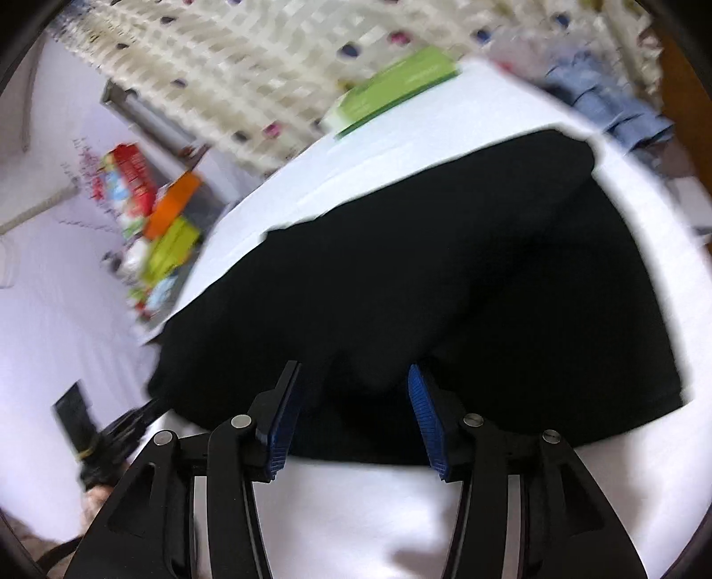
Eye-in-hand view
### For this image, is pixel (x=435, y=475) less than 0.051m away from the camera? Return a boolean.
False

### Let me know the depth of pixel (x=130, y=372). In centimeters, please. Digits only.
97.5

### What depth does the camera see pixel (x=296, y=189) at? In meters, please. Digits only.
0.405

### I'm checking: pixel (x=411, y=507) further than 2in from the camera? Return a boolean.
True

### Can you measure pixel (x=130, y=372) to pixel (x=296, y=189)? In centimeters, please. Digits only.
127.3

